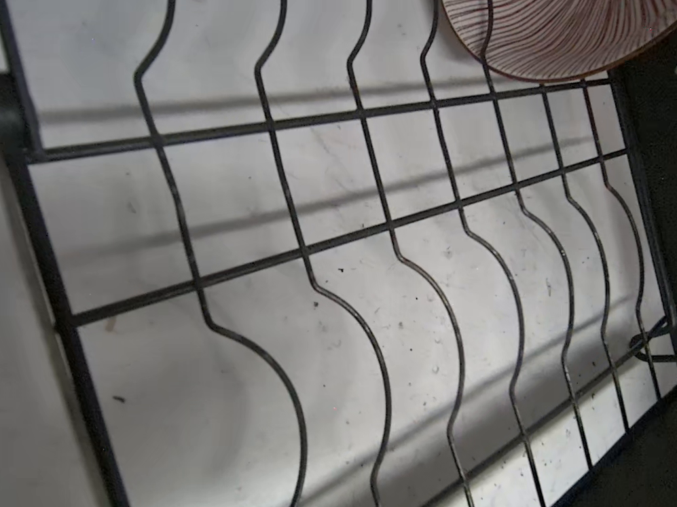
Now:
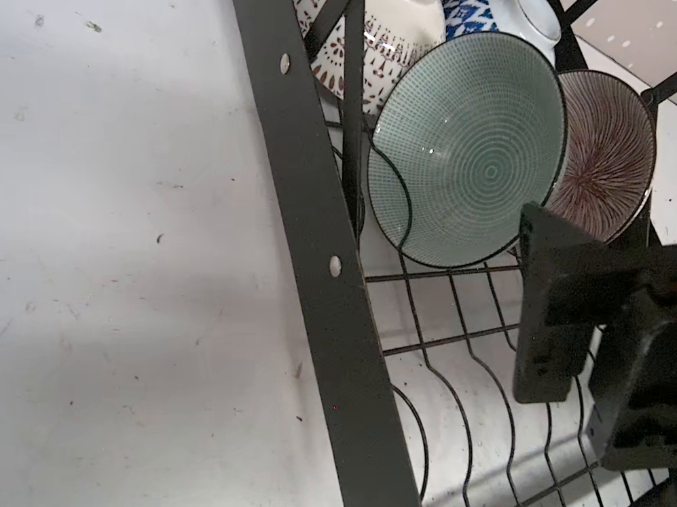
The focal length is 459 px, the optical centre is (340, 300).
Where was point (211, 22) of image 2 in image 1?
out of view
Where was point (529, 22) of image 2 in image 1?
out of view
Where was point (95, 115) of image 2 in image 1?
out of view
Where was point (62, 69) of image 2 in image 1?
out of view
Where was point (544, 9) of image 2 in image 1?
out of view
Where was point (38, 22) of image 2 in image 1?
out of view
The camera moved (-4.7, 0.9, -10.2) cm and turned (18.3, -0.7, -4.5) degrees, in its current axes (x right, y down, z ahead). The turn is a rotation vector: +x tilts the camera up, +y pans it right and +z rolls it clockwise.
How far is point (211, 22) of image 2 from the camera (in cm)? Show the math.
Match in image 1: out of view, so can't triangulate
Estimated depth ~ 27.1 cm
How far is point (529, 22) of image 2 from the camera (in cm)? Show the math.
Match in image 1: out of view, so can't triangulate
Estimated depth ~ 30.8 cm
